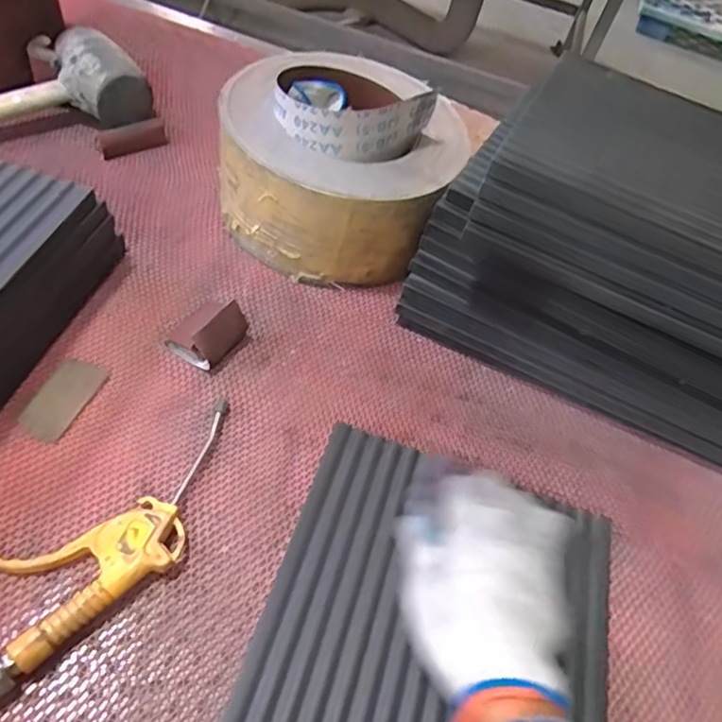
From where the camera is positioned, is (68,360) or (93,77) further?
(93,77)

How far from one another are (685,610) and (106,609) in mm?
431

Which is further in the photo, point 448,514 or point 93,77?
point 93,77

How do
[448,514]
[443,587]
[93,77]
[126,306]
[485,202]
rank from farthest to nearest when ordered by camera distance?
[93,77], [126,306], [485,202], [448,514], [443,587]

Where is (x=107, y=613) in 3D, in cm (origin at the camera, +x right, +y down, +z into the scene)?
(-16.8, 16.7, 38.8)

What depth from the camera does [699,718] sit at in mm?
417

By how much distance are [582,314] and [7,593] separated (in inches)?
19.90

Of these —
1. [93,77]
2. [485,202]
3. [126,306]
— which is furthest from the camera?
[93,77]

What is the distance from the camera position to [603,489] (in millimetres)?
517

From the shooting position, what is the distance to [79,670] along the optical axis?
0.372 meters

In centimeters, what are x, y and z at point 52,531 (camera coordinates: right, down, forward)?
(-21.8, 12.1, 41.6)

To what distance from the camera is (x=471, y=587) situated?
36.3cm

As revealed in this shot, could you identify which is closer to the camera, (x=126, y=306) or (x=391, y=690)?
(x=391, y=690)

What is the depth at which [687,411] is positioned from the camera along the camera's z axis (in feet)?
1.808

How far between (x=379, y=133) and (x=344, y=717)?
46.5 centimetres

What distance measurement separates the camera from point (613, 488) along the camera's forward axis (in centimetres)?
51.9

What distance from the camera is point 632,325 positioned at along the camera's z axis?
1.782ft

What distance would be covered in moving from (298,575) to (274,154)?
0.361 meters

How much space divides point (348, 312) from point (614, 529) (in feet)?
1.018

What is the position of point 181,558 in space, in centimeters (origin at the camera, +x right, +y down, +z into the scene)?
(-12.8, 14.1, 42.0)

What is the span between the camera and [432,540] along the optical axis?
0.404 m

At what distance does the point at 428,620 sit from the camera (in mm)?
361

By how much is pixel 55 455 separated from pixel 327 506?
0.210m
